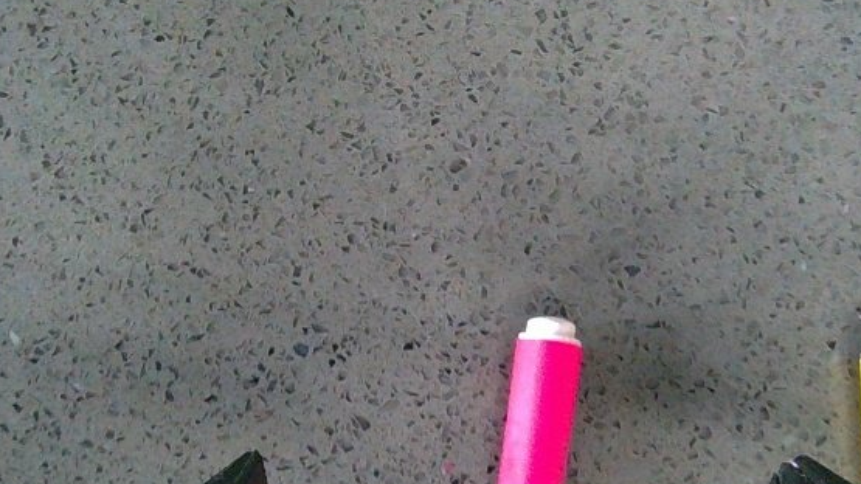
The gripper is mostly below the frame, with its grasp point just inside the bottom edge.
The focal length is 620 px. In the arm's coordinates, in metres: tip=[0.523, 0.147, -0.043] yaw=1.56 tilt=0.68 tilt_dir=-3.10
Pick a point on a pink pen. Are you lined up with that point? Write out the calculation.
Pink pen: pixel (546, 351)
Spot straight below the gripper: (501, 461)
Offset right in the picture ≈ 0.010 m
Offset up in the picture ≈ 0.025 m
Picture right, in the arm's axes = (cos(yaw), sin(yaw)) = (cos(1.56), sin(1.56)) = (0.011, 1.000)
Picture up, in the arm's axes = (-sin(yaw), cos(yaw)) = (-1.000, 0.011)
Move = offset right × picture right + offset up × picture up = 0.010 × (0.011, 1.000) + 0.025 × (-1.000, 0.011) = (-0.025, 0.010) m
Target = tip + move = (0.523, 0.147) + (-0.025, 0.010) = (0.498, 0.157) m
Length of the move = √((-0.025)² + 0.010²) = 0.027 m
Lined up (within 0.02 m)? 0.027 ≥ 0.02, so no
